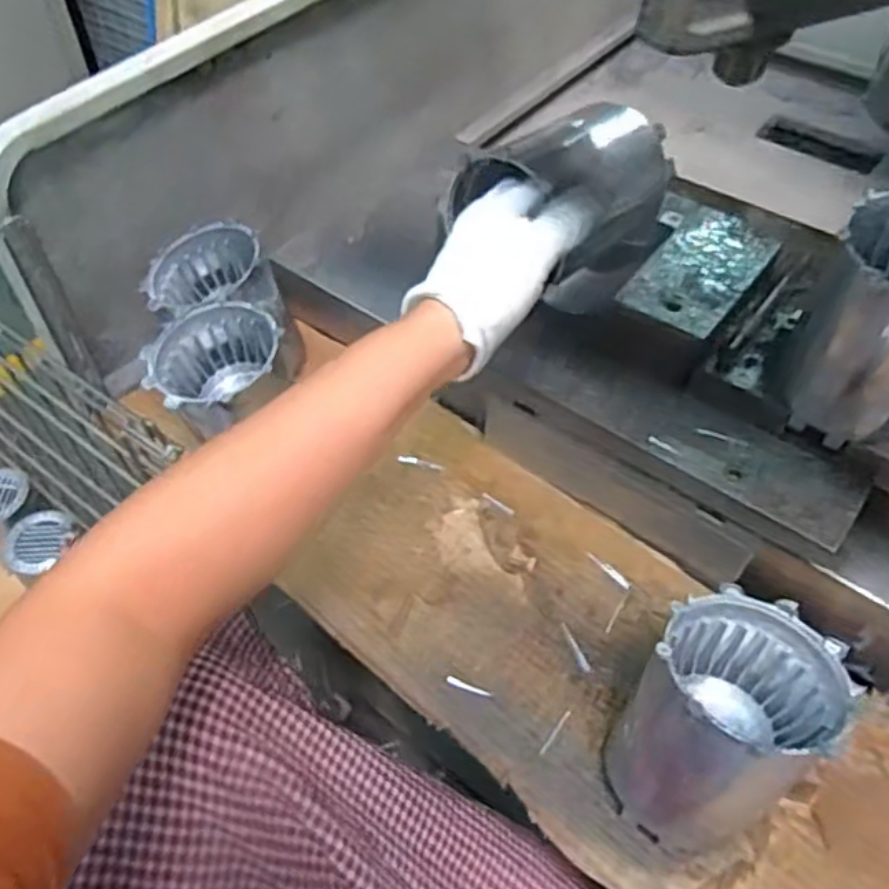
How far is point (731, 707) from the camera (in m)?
0.389
